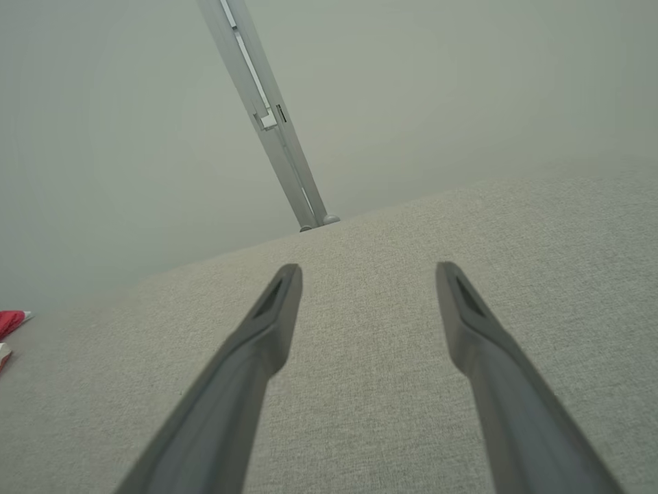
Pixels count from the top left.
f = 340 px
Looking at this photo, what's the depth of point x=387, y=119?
Approximately 68.1cm.

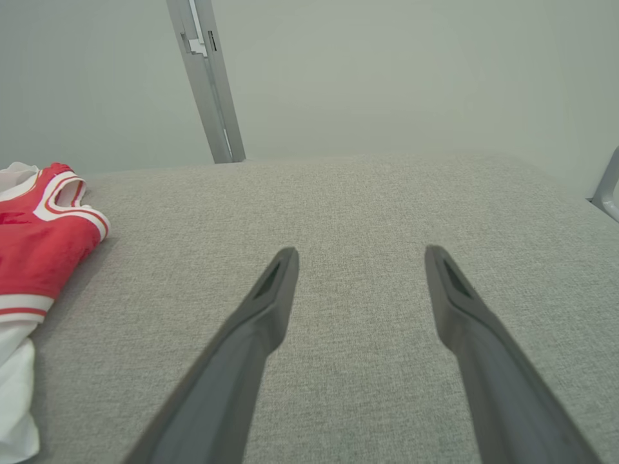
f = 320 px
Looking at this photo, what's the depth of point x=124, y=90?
Approximately 67.8cm.

